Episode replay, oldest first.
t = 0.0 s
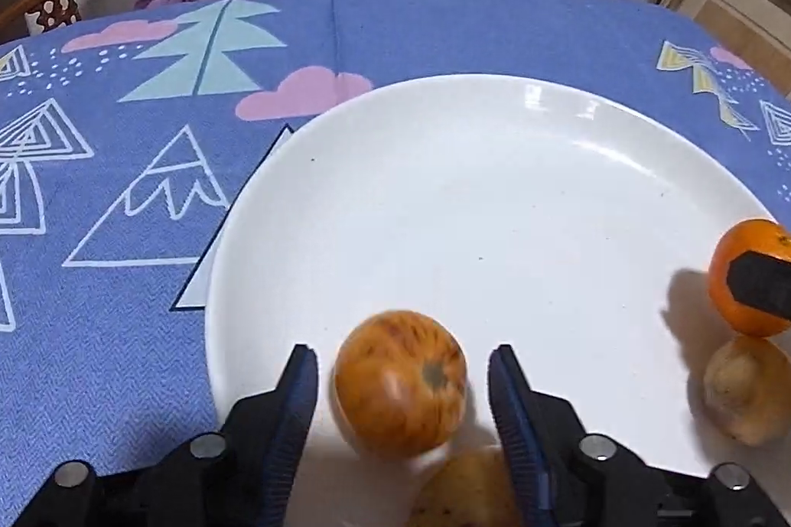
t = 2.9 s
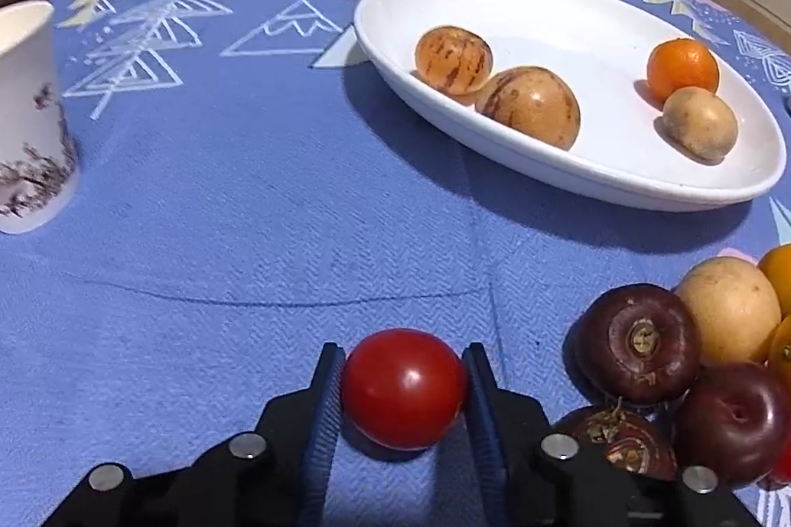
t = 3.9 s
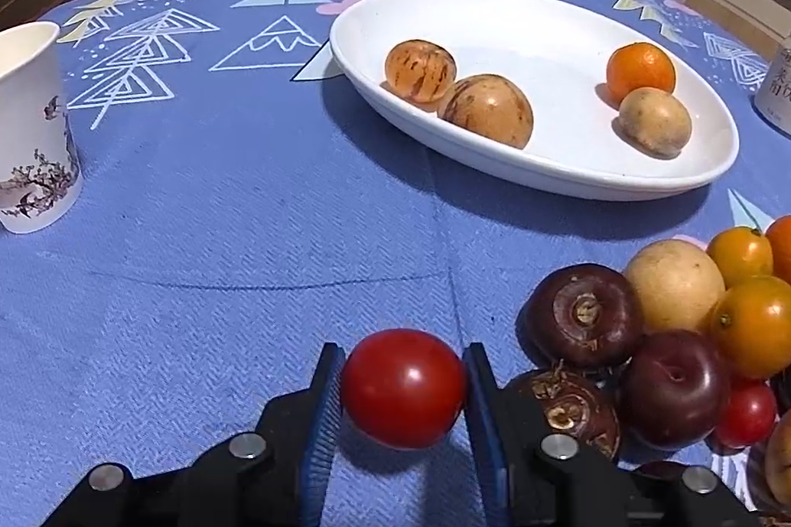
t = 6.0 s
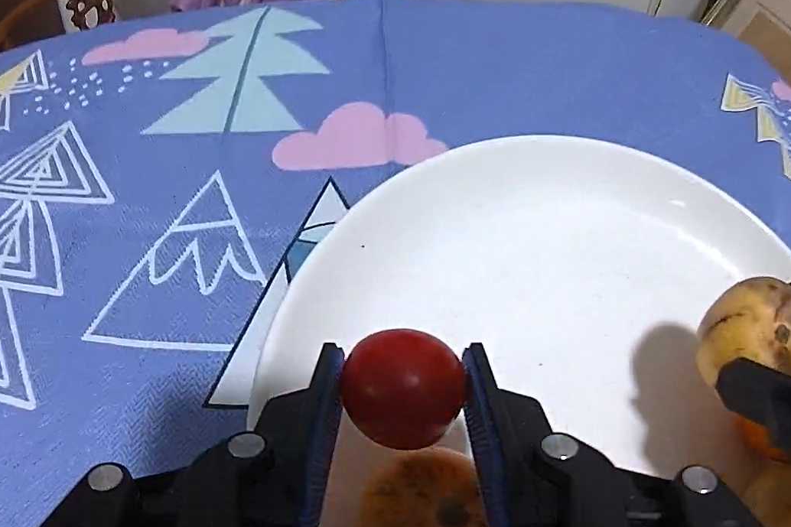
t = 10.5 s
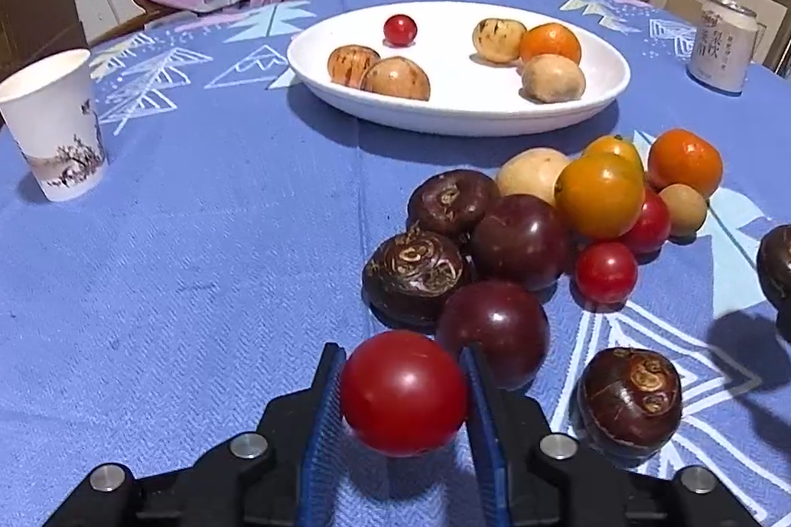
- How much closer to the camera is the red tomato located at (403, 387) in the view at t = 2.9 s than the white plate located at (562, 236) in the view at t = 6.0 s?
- 0.092 meters
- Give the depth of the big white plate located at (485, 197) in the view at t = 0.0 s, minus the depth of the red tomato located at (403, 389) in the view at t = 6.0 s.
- 0.105 meters
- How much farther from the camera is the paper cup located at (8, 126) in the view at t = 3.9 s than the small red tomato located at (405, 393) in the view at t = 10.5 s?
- 0.037 meters
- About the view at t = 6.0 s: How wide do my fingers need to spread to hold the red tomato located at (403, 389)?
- 0.029 meters
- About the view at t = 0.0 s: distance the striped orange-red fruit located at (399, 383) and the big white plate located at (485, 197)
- 0.121 meters
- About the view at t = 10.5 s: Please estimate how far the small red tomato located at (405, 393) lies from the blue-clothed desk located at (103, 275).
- 0.181 meters
